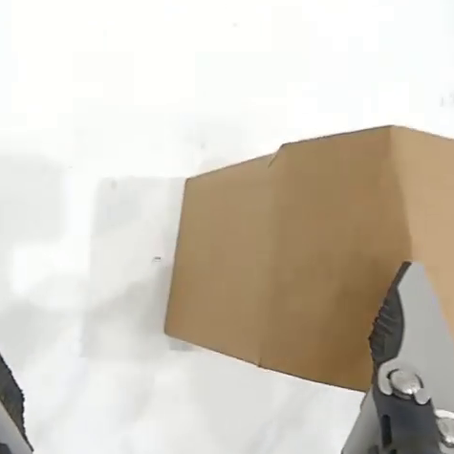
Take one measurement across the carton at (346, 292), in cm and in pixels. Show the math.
Real span ≈ 7.5 cm
Edges: (331, 385), (375, 128)
Span in pixels = √((375 − 331)² + (385 − 128)²) = 261 px
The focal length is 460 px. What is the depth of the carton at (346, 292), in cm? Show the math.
Depth = focal length × real span / span in pixels = 460 × 7.5 / 261 = 13.2 cm
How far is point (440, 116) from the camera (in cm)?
34.1
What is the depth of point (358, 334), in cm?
12.8
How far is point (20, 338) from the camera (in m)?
0.189
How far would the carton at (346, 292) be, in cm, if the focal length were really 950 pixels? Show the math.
Depth = focal length × real span / span in pixels = 950 × 7.5 / 261 = 27.3 cm
